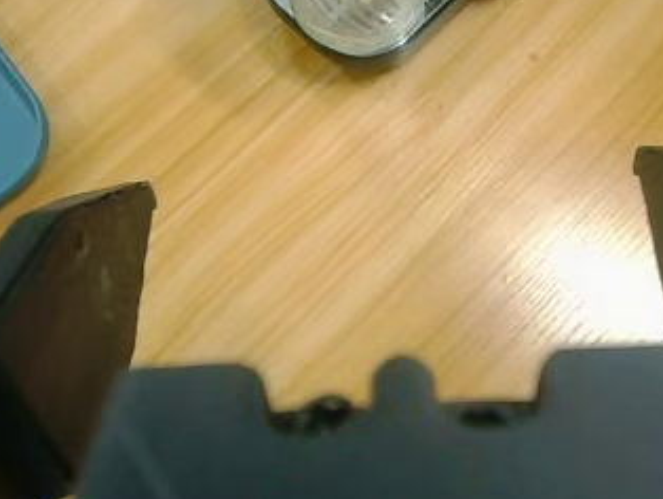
depth of the spot at pixel (218, 273)
(in millimetres) Number only.
Answer:
289
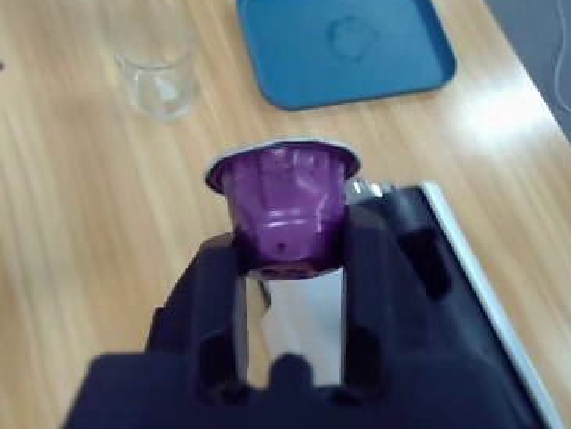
depth of the spot at pixel (312, 44)
(in millimetres) Number only.
Answer:
545
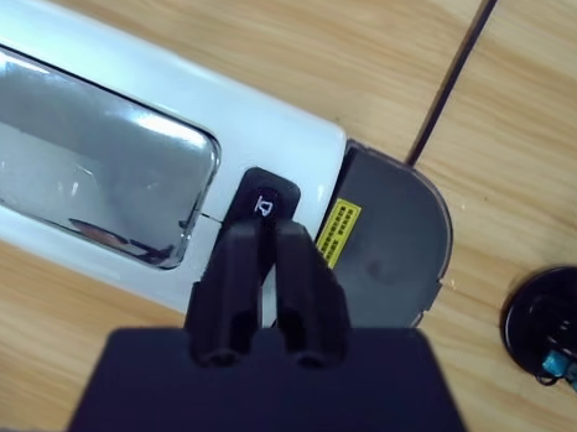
depth of the brew button @ (265, 201)
(in millimetres) Number only.
Answer:
122
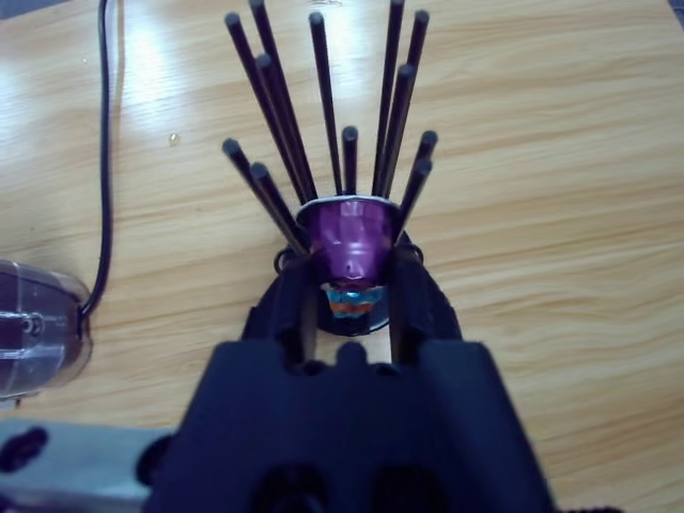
depth of the spot at pixel (457, 230)
(in millimetres) Number only.
Answer:
270
